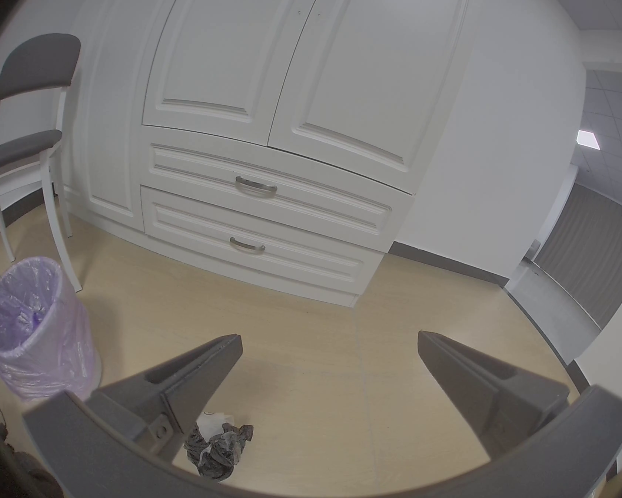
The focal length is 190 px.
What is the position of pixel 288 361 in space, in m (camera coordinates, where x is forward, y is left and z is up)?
(0.466, 0.063, -0.294)

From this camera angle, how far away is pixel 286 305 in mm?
631

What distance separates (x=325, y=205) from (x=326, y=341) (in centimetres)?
39.5

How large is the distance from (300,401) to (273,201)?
1.611 ft

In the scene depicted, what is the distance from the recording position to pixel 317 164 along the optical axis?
0.426m

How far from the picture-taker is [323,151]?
41.6 cm

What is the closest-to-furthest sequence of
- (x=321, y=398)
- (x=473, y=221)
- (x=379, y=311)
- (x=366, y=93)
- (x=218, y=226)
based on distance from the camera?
(x=366, y=93) < (x=321, y=398) < (x=218, y=226) < (x=379, y=311) < (x=473, y=221)

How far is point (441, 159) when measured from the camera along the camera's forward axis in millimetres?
849

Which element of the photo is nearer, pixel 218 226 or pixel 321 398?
pixel 321 398

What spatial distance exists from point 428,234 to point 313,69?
3.672 feet

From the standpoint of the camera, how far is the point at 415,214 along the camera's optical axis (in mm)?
1031

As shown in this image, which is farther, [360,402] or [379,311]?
[379,311]

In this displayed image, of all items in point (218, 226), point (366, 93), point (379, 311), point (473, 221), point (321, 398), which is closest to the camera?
point (366, 93)

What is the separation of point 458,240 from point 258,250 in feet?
4.196

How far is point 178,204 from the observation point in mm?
508

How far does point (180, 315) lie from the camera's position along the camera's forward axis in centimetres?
47.6

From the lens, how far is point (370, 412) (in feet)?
1.252

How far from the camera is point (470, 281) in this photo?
3.949 ft

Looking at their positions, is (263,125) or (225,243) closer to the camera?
(263,125)

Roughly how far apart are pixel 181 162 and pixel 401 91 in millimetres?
580

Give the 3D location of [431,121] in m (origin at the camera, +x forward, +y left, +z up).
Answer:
(0.351, -0.283, 0.304)

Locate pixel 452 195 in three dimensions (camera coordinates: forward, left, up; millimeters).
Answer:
(947, -847, 312)

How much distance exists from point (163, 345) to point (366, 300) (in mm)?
700
